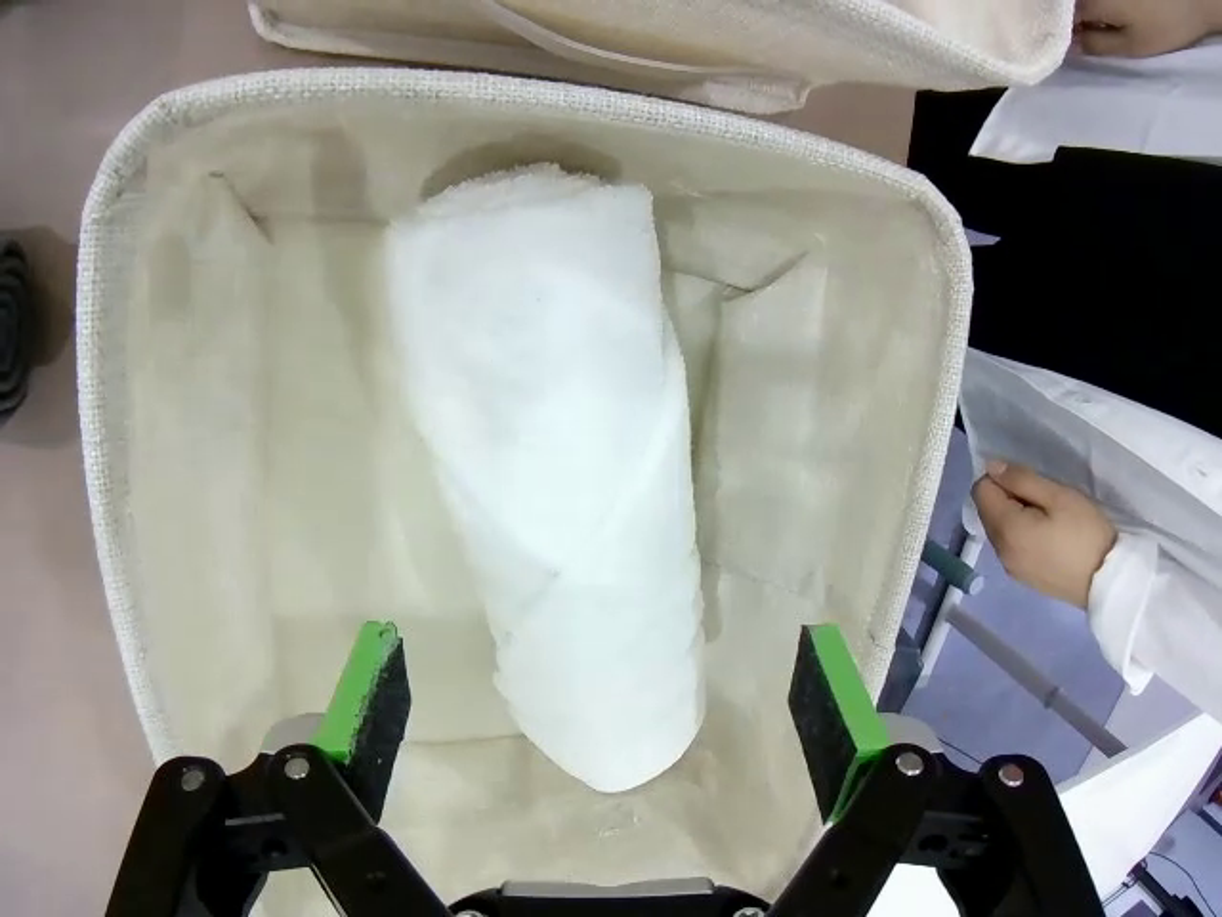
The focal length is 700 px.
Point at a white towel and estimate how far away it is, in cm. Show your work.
Location: (564, 480)
Endpoints: (445, 504), (690, 456)
Span in pixels = sqrt((690 - 445)**2 + (504 - 456)**2) = 250 px
Real span ~ 7.7 cm
Depth = focal length * real span / span in pixels = 700 * 7.7 / 250 = 21.6 cm
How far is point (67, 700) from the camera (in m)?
0.243
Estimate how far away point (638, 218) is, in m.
0.185
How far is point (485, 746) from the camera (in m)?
0.316
